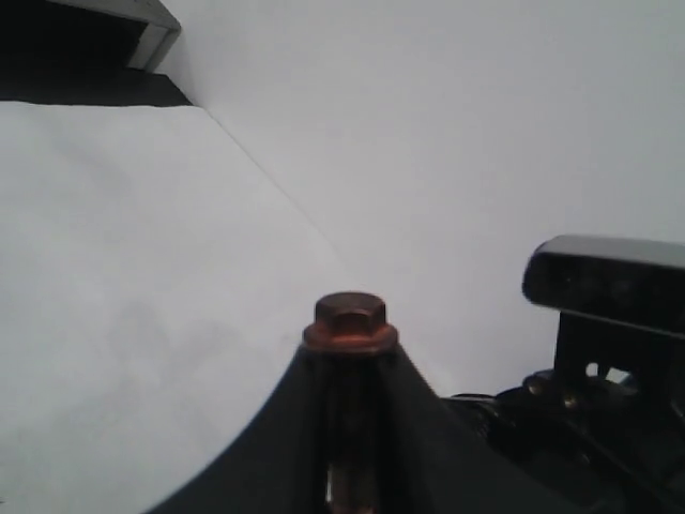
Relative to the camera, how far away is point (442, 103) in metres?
0.602

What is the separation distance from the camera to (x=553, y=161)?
57.0 centimetres

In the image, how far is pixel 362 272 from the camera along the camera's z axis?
70.5 centimetres

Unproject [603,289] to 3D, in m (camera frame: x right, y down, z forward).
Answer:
(0.084, 0.016, 0.165)

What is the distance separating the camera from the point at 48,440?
32.3 cm

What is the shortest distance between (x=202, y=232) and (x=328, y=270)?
186 mm

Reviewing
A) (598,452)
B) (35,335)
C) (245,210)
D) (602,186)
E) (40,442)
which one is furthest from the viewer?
(245,210)

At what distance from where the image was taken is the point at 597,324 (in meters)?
0.174

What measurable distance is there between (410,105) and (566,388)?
488 mm

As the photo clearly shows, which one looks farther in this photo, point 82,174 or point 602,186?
point 602,186

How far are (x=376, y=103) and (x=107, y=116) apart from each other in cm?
30.8

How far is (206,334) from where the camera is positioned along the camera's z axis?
471 mm

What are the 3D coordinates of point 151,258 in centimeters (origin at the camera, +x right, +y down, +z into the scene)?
(-16.9, 1.9, 48.7)

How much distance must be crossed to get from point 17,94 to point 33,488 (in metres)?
0.379

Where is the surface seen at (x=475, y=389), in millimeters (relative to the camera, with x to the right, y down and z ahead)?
(183, 196, 683)

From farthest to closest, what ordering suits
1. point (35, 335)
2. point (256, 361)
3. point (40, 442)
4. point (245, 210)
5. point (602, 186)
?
point (245, 210)
point (602, 186)
point (256, 361)
point (35, 335)
point (40, 442)

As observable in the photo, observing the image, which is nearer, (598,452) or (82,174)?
(598,452)

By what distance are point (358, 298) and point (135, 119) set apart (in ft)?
1.890

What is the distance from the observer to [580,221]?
576 millimetres

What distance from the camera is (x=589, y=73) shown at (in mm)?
534

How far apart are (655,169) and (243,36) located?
0.504 metres

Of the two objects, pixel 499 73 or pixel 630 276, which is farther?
pixel 499 73

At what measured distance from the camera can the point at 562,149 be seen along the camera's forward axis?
564 millimetres
